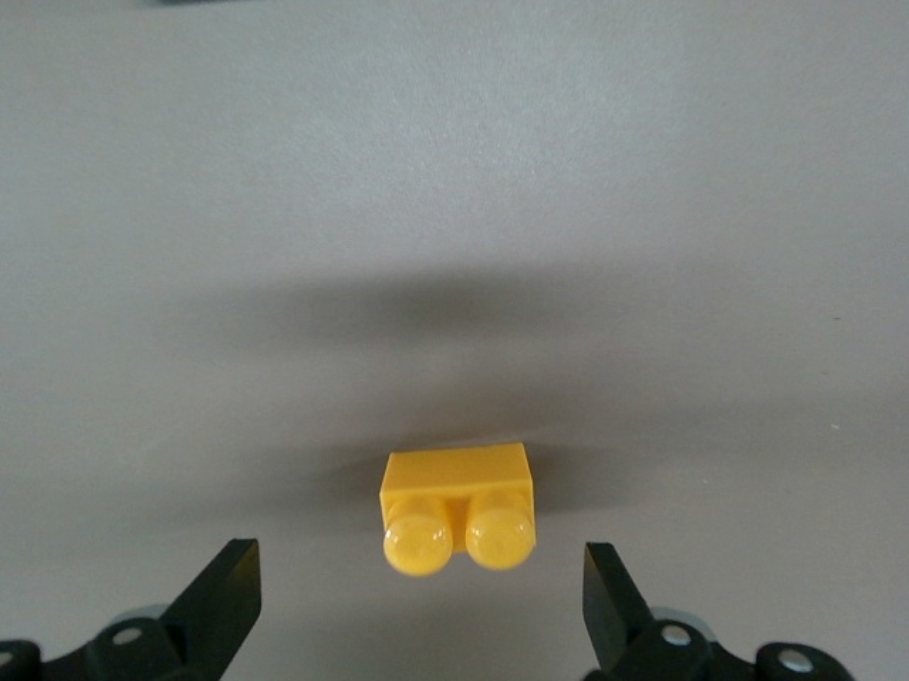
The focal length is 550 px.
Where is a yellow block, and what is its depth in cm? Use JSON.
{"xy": [449, 500], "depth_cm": 22.2}
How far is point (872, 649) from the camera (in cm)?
28.9
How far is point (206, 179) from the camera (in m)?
0.225
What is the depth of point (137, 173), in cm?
22.4
